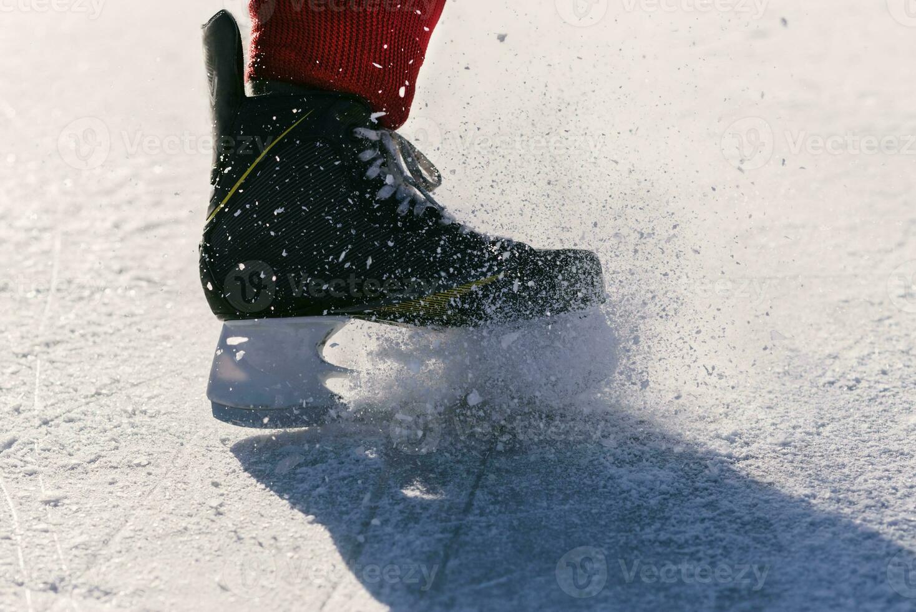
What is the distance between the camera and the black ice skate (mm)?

894

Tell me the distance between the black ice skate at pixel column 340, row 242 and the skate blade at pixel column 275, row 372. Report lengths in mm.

108

